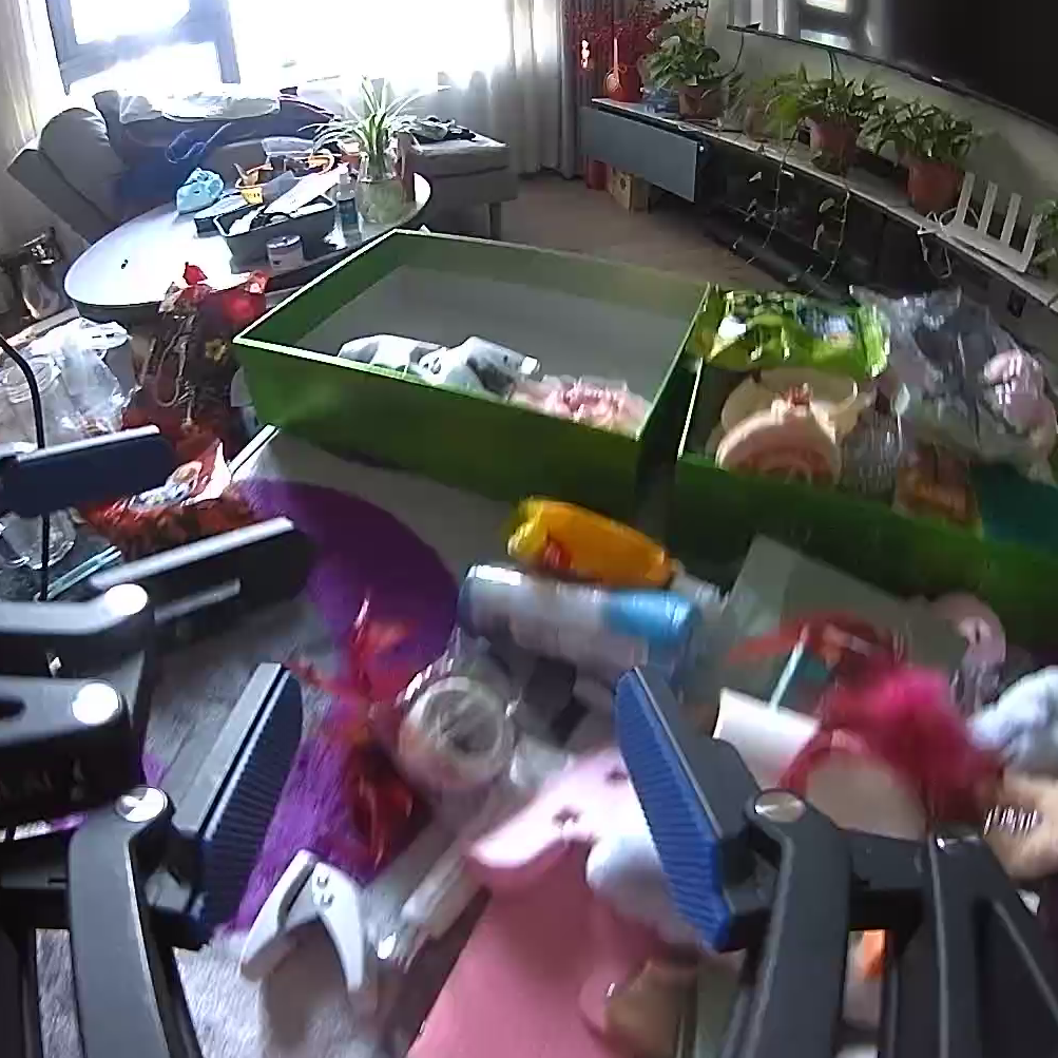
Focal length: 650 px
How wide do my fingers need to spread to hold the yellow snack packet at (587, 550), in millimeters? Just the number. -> 31
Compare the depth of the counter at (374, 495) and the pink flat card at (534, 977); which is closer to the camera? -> pink flat card
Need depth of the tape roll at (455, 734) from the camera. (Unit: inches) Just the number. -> 9.2
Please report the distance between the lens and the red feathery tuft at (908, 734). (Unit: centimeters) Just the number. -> 18.0
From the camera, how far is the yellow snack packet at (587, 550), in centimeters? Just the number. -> 27.5
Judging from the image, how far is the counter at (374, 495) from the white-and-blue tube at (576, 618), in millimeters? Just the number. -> 165
